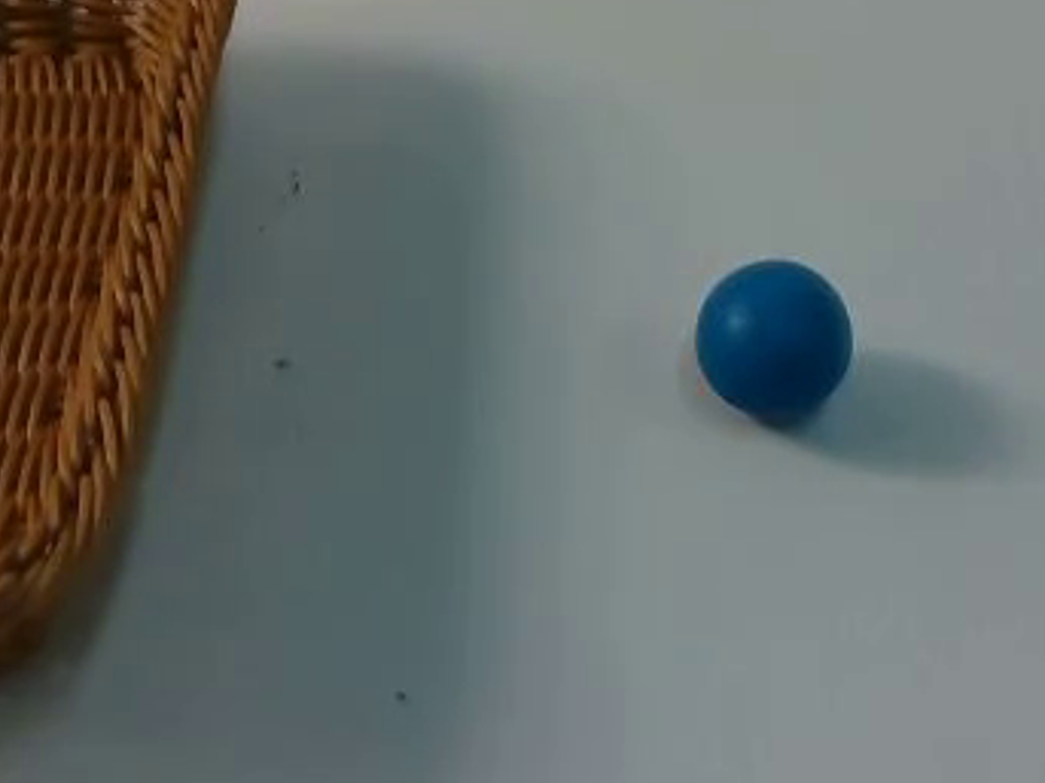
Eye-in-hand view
Operator: The camera is staying still. Which way should the blue ball move so it's centred from side to side in the photo?
Robot: left
Operator: Is the blue ball too wide relative to a 2 cm gripper opening? Yes or no?
Robot: yes
